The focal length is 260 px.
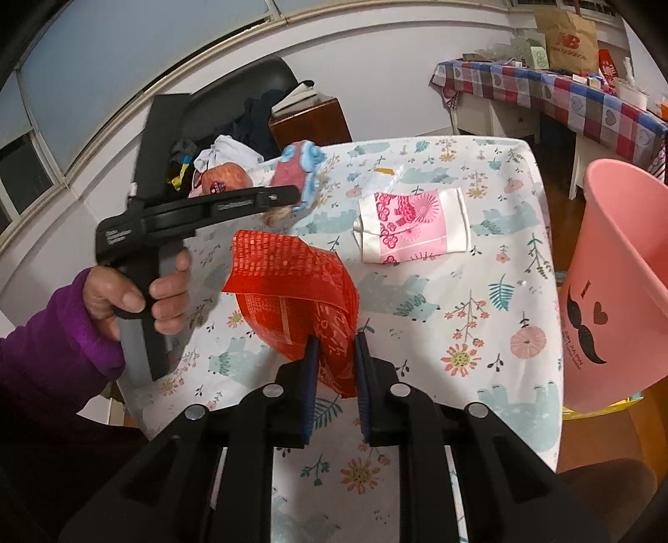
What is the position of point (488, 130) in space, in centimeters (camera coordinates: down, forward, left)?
(-78.3, 105.0, -82.9)

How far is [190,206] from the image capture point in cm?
13.3

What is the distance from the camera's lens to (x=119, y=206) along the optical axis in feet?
3.63

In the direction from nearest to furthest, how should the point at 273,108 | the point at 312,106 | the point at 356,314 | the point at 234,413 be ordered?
the point at 234,413, the point at 356,314, the point at 312,106, the point at 273,108

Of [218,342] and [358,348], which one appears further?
[218,342]

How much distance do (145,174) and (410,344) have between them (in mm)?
196

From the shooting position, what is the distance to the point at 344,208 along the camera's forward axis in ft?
0.90

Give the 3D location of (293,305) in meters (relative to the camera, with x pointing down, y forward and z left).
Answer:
(0.014, 0.120, 0.020)

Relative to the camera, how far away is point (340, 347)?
0.370ft

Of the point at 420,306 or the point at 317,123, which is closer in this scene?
the point at 420,306

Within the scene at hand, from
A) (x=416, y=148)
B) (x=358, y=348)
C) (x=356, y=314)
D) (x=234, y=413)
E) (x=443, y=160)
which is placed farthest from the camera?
(x=416, y=148)

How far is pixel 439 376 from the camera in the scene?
12.6cm

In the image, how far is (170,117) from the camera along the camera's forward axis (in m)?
0.12

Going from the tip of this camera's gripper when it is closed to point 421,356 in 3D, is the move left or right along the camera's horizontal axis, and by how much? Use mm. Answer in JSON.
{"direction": "right", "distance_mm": 49}

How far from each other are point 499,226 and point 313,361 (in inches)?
7.31

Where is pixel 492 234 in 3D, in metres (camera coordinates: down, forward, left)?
(-0.034, 0.180, -0.128)

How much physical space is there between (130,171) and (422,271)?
5.187ft

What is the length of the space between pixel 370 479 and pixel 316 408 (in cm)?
5.4

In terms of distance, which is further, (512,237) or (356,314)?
(512,237)

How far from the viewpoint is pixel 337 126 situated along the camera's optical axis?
55.4 centimetres

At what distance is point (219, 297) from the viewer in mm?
242

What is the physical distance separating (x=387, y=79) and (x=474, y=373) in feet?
4.92

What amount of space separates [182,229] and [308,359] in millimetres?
108

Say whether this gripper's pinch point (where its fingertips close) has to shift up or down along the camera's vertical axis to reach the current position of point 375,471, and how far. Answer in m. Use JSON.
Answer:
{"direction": "down", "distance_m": 0.061}

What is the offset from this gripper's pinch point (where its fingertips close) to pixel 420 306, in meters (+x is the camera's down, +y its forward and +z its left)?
(-0.016, 0.034, -0.055)

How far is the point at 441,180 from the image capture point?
9.88 inches

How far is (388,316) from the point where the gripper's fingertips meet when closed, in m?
0.05
